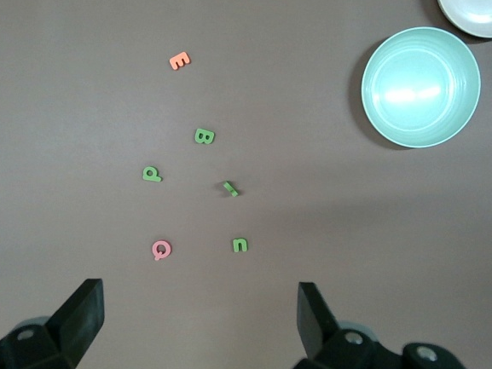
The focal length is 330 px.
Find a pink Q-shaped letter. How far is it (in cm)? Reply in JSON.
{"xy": [159, 255], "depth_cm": 59.0}
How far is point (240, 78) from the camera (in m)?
0.571
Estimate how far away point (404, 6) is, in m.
0.558
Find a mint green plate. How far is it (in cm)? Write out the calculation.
Location: (420, 84)
Edge pixels: (421, 27), (421, 147)
Size in the image = 147 − 27 = 120 px
Actual size ≈ 19.7 cm
Depth = focal length × actual size ÷ size in the image = 330 × 19.7 ÷ 120 = 54.2 cm
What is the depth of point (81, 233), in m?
0.597
